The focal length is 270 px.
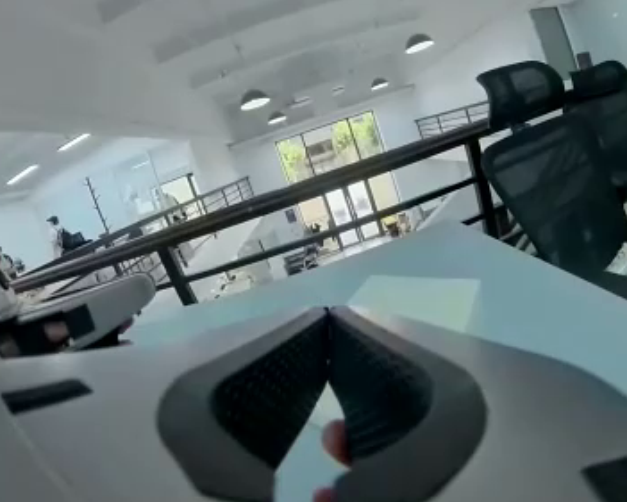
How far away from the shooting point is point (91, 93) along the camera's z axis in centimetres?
229.9

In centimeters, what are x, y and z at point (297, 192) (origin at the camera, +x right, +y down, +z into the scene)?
(-6.4, -22.4, 101.8)

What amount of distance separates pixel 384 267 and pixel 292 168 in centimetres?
560.7

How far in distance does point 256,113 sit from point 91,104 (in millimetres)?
3750

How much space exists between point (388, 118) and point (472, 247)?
5975 millimetres

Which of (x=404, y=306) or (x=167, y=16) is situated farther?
(x=167, y=16)

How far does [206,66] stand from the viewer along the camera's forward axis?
420.2 centimetres

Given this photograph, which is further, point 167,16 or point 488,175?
point 167,16

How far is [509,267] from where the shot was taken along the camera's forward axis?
1.732 ft

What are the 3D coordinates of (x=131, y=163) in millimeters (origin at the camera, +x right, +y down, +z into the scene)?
(-3774, -1576, 4750)

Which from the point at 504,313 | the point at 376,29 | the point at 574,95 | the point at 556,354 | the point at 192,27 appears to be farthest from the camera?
the point at 376,29

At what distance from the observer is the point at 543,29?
95.85 inches

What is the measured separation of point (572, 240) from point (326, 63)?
18.862 feet

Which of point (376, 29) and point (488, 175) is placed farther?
point (376, 29)

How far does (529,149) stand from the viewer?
23.71 inches

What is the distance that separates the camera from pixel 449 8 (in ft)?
11.12

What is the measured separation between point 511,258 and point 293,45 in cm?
556.9

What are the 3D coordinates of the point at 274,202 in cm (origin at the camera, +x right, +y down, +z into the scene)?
(-15.4, -18.3, 102.8)

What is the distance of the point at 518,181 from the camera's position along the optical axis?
0.60m

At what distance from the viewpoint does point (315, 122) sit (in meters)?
5.57

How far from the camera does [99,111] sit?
2448 mm

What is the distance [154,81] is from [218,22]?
4.859 ft

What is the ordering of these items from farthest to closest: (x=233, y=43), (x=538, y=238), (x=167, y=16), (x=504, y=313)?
(x=233, y=43) > (x=167, y=16) > (x=538, y=238) > (x=504, y=313)
